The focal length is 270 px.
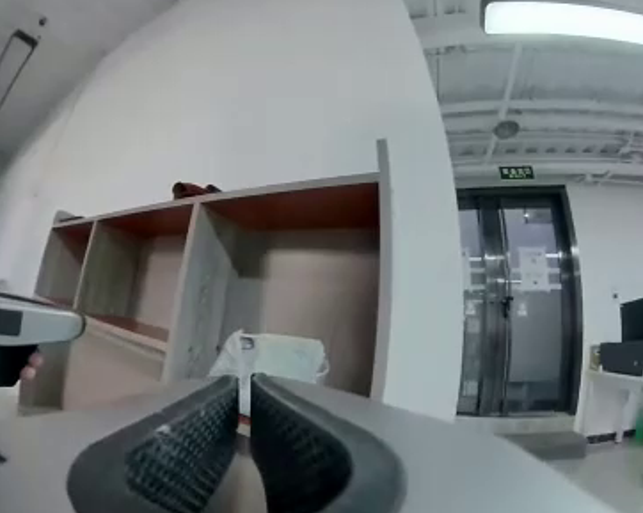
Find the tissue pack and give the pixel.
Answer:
[274,357]

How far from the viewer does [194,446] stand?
69 mm

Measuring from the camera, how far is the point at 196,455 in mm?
70

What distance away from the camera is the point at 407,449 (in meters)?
0.06

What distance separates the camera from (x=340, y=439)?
6.6 cm

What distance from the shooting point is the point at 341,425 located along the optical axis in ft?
0.24

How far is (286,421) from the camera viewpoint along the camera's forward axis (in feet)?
0.27

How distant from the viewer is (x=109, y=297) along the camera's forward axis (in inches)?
18.40
